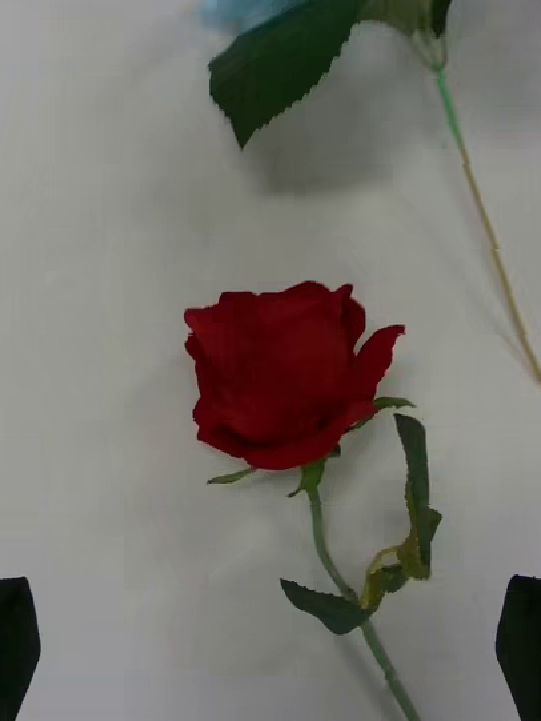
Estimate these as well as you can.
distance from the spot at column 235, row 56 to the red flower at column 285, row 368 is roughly 5 in
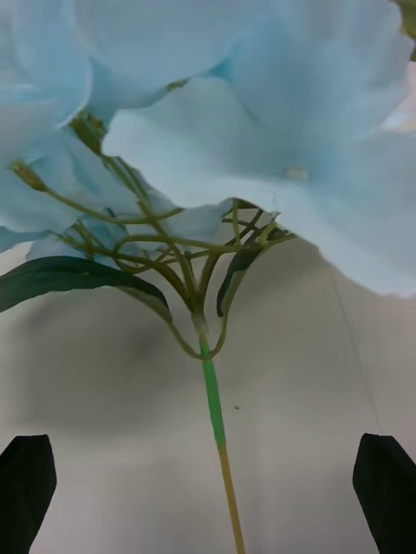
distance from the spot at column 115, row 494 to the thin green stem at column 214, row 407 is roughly 2 in
